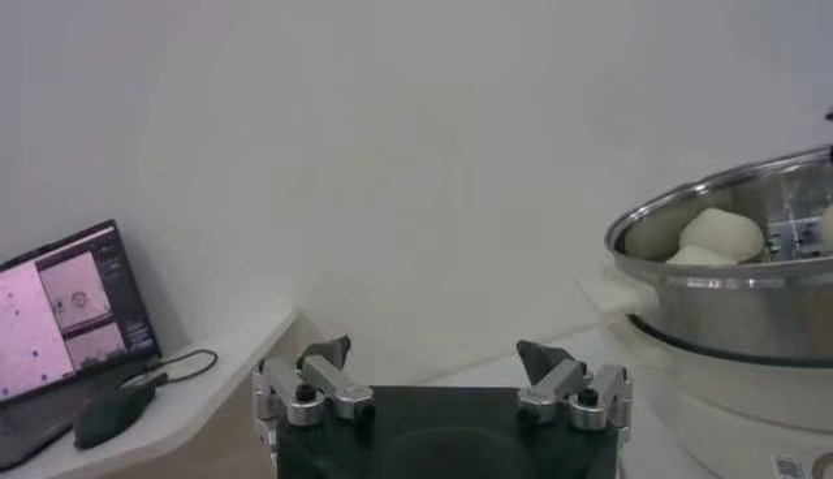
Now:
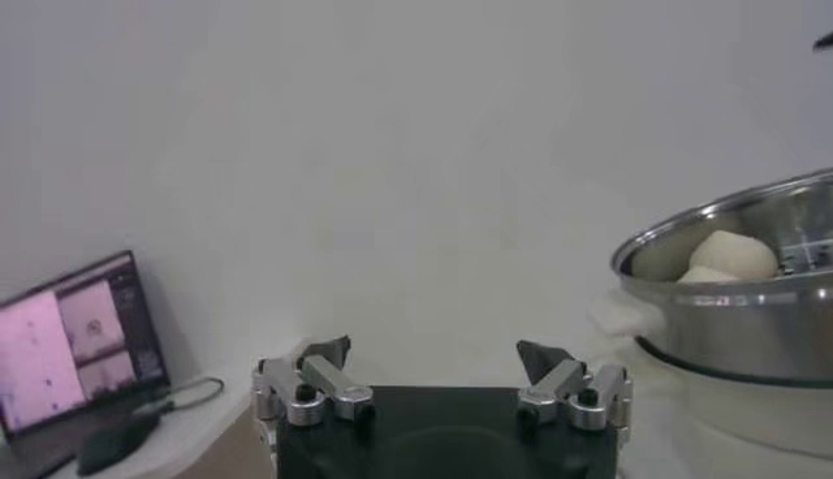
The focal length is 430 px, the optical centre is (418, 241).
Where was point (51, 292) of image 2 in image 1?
[32, 263]
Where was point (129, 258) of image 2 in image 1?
[112, 228]
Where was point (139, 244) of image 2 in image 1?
[122, 215]
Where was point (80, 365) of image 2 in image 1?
[66, 336]
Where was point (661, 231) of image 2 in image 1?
[655, 206]
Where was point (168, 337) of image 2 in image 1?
[157, 308]
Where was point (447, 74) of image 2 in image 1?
[440, 40]
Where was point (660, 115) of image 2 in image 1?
[656, 86]
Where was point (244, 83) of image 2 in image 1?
[226, 45]
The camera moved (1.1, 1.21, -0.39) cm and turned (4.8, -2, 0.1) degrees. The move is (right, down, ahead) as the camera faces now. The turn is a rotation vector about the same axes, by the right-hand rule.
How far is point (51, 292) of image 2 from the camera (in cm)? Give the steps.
In image 1: (32, 263)
Lens distortion: small
Without the rotation = (32, 263) rotated by (-4.8, 2, -0.1) degrees = (56, 299)
Disparity in y = 299 - 292 = 7 px, too small to triangulate
Estimated depth ≈ 77.0 cm
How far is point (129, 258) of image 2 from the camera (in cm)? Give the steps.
In image 1: (112, 228)
Lens distortion: small
Without the rotation = (112, 228) rotated by (-4.8, 2, -0.1) degrees = (134, 264)
Disparity in y = 264 - 258 = 6 px, too small to triangulate
Estimated depth ≈ 75.2 cm
